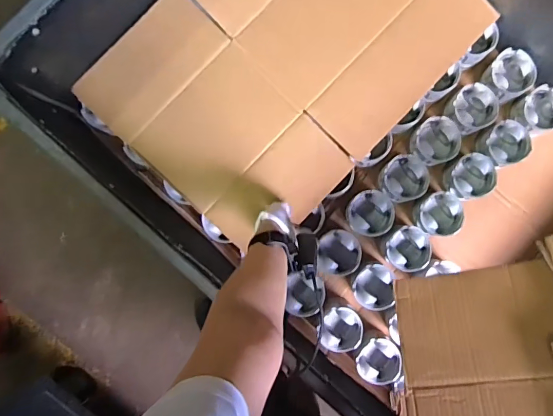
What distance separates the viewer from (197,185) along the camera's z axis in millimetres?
898

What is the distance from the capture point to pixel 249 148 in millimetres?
893

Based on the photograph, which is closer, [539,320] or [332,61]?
[539,320]

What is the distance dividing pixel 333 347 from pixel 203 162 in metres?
0.47

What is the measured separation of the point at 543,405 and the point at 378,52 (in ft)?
2.26

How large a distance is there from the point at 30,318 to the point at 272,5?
1135 mm

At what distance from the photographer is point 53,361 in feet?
4.19

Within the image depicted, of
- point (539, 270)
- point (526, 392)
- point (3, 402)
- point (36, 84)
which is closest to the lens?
point (526, 392)

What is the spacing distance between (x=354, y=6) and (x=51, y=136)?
609 mm

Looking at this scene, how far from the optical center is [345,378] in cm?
79.8

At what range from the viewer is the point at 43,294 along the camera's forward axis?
1.34 metres

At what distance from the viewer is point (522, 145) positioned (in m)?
0.79

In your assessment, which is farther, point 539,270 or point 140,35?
point 140,35

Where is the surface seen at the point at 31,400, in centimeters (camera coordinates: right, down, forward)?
(-57.0, 46.1, 103.3)

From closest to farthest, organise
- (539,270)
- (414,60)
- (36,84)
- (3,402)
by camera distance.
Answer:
(539,270) → (36,84) → (414,60) → (3,402)

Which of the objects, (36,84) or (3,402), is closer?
(36,84)

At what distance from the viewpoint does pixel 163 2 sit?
82.0 centimetres

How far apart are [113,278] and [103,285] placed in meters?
0.04

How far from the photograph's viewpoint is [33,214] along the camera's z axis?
138.2cm

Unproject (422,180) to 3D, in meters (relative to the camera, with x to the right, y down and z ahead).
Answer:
(0.306, -0.056, 0.802)

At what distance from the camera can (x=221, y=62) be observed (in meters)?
0.82

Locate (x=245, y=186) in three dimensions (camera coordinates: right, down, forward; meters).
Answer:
(-0.052, -0.039, 0.792)

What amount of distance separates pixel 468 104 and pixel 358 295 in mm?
465
